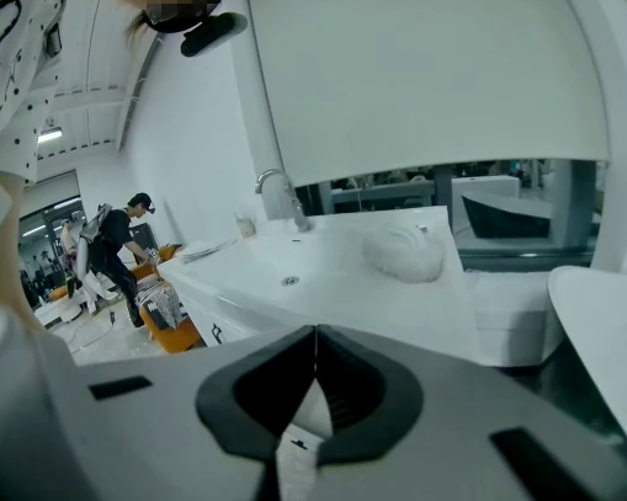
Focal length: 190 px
Pixel (x=250, y=83) is how far from the camera?
Answer: 69.9 cm.
Pixel (x=218, y=126) is how far from the camera?
Answer: 81.0 cm.
Pixel (x=361, y=60) is how far from the camera?
Answer: 50.2 cm.
